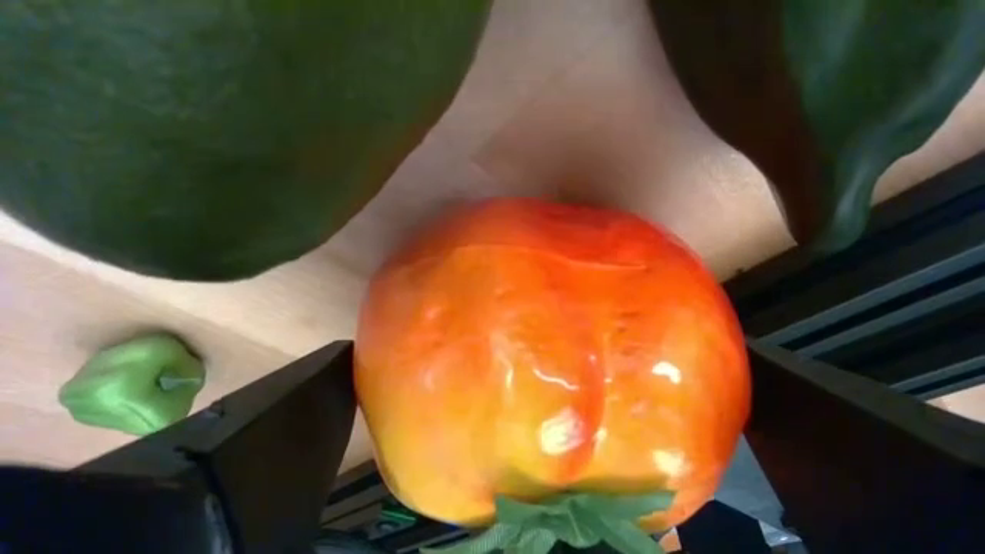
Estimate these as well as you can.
Distance between end-effector fingertips and the orange pepper?
A: 0.035 meters
B: 0.052 meters
A

